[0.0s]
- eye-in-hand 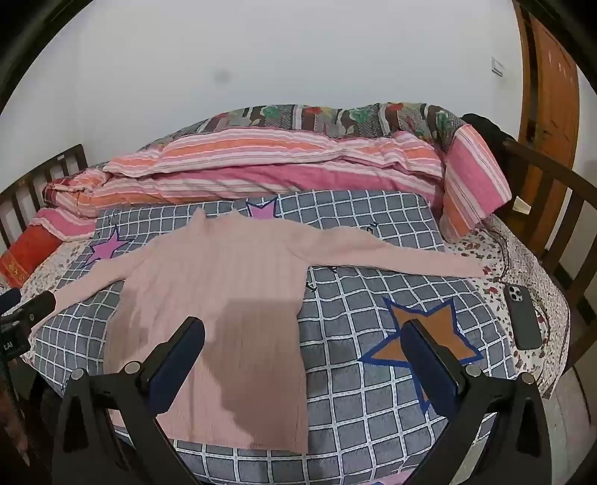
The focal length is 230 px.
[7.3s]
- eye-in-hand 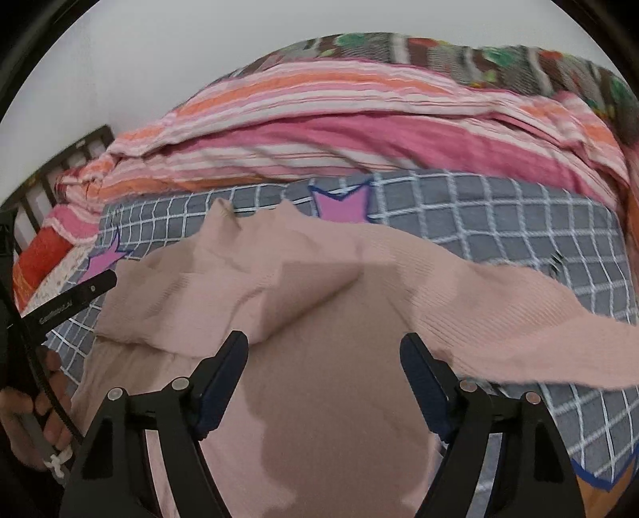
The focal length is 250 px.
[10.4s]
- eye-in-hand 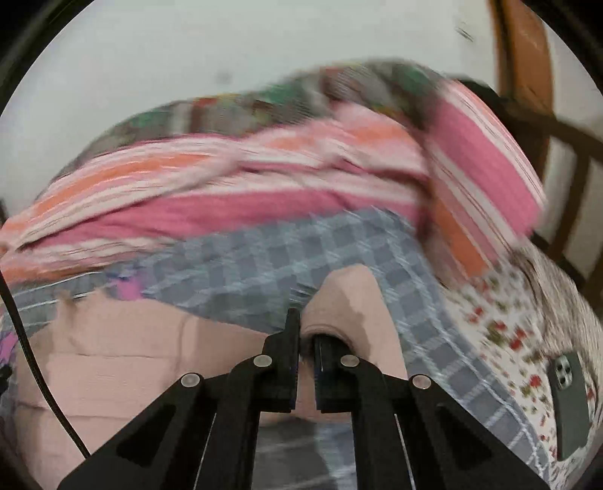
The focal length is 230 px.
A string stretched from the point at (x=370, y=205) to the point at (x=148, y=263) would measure 32.8cm.
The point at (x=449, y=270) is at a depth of 28.1cm.
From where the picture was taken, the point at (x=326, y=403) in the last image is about 6.7cm away.
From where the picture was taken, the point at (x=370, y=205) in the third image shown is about 31.7cm away.
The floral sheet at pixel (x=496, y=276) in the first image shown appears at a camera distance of 36.0cm.
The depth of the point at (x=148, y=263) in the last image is 27.5cm.
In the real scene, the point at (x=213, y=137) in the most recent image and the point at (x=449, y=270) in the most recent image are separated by 43.7cm, point to point.
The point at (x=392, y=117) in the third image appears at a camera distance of 33.0cm.
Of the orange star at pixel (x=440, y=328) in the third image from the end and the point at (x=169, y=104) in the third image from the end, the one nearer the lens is the orange star at pixel (x=440, y=328) in the third image from the end.
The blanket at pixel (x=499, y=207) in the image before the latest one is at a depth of 21.8cm.
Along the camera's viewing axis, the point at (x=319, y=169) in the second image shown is 30.6cm out.
